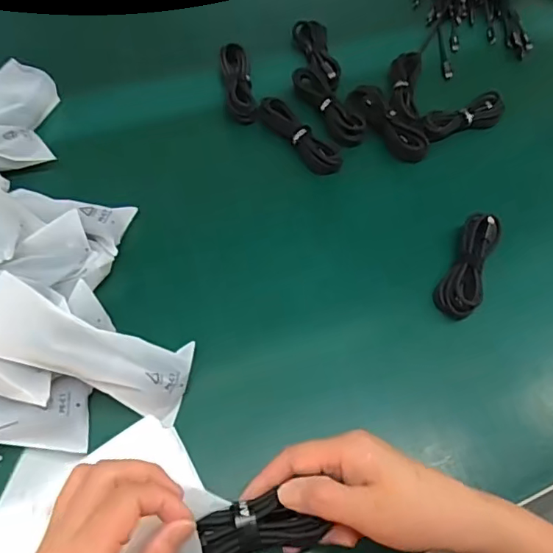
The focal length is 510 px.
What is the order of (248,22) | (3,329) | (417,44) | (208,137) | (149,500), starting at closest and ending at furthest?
1. (149,500)
2. (3,329)
3. (208,137)
4. (417,44)
5. (248,22)

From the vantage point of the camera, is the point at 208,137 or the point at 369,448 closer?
the point at 369,448

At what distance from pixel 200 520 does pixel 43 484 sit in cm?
11.8

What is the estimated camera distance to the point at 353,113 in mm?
550

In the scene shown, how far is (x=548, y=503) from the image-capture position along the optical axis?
1082 mm

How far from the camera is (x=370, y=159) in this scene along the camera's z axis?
543 mm

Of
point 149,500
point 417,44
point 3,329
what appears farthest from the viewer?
point 417,44

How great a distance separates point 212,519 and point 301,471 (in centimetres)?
6.0

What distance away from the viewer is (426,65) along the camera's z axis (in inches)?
24.69

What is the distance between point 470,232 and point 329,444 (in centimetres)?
26.1

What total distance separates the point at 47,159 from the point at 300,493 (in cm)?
37.8

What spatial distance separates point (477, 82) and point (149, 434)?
53.6cm

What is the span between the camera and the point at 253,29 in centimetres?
69.9

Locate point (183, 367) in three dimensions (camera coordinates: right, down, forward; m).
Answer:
(-0.070, 0.068, 0.384)

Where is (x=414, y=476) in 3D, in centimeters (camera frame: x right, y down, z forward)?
(7.9, 11.4, 29.1)

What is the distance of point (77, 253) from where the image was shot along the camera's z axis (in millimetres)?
411

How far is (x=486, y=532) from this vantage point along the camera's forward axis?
0.940 feet

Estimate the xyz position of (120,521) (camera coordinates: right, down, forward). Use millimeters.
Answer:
(-81, 127, 265)

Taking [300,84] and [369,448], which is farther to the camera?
[300,84]

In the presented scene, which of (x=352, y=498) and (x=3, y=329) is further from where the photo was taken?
(x=3, y=329)

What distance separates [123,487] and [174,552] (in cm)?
4.7

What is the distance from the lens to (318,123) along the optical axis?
0.550 metres

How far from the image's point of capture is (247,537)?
0.987 feet
